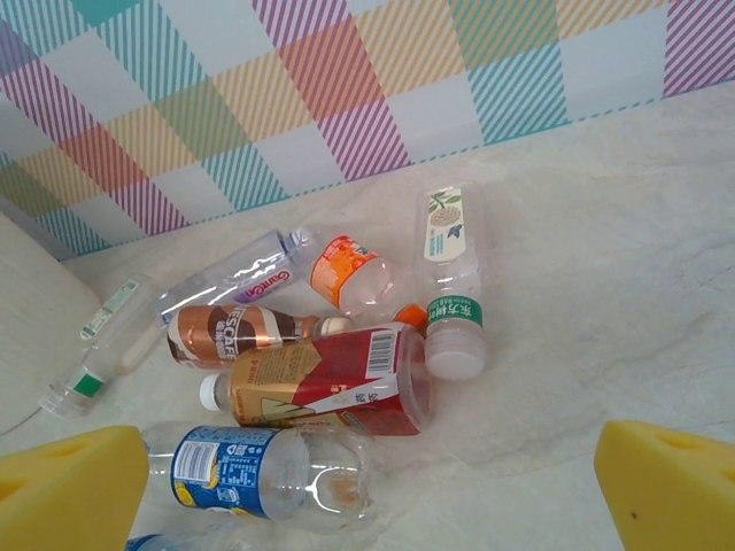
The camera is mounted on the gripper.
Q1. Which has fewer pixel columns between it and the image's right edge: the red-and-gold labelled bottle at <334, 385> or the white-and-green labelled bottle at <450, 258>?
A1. the white-and-green labelled bottle

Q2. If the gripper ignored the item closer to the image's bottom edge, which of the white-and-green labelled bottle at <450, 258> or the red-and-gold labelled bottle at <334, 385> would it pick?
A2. the white-and-green labelled bottle

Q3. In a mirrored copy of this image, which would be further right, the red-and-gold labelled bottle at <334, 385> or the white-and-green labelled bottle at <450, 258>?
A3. the red-and-gold labelled bottle

